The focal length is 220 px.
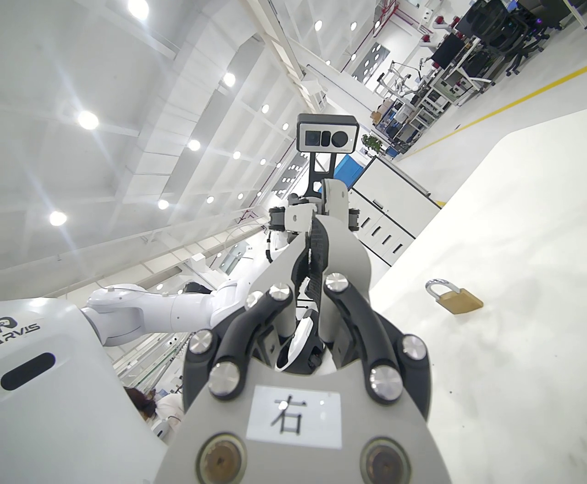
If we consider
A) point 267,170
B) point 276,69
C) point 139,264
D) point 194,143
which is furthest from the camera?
point 267,170

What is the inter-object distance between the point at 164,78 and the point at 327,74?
3.601 meters

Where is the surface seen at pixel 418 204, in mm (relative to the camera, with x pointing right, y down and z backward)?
(1206, -282, -2188)

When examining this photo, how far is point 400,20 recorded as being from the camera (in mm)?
5527

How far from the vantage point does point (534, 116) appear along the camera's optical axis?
5.890 feet

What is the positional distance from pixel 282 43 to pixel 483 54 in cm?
350.6

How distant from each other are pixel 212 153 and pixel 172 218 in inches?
69.66

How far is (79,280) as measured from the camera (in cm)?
379.3

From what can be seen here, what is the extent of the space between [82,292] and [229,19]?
17.320 feet

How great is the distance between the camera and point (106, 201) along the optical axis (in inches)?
133.43

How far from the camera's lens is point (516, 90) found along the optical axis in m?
2.474

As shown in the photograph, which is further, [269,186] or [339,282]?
[269,186]

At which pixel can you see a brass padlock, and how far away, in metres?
[454, 298], 0.280 metres

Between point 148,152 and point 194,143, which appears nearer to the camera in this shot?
point 148,152

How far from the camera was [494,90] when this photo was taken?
319.9 cm

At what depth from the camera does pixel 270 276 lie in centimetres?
9.5

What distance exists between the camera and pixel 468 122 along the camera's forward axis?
332.7cm

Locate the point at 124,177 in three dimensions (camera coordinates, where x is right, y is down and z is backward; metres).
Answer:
(-2.864, -0.911, -3.395)
